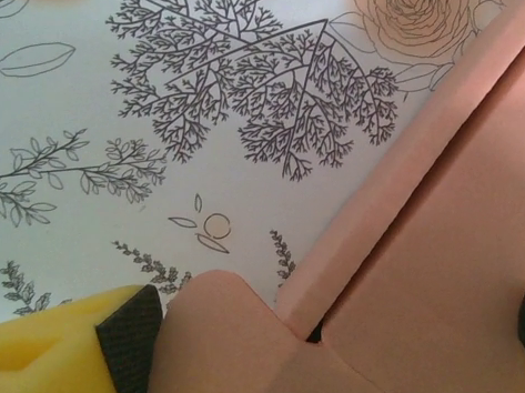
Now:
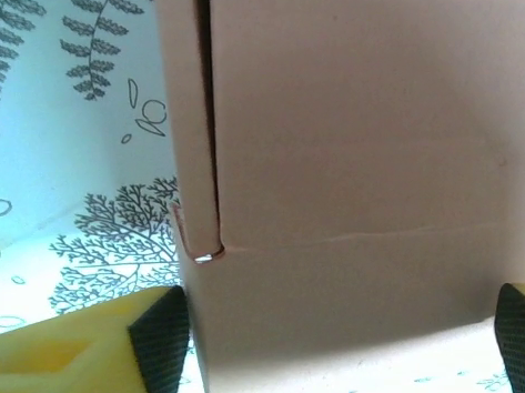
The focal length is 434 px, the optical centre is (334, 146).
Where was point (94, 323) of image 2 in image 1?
on the gripper
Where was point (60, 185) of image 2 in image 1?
out of view
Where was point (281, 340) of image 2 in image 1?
out of view
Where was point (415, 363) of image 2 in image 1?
out of view
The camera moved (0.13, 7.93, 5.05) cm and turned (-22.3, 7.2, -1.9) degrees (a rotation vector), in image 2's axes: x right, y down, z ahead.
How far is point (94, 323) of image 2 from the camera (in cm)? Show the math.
In image 1: it moves with the camera, so can't triangulate
Depth by eye ≈ 7.3 cm
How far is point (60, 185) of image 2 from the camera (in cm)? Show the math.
In image 1: out of view, so can't triangulate
Depth by eye ≈ 10.7 cm
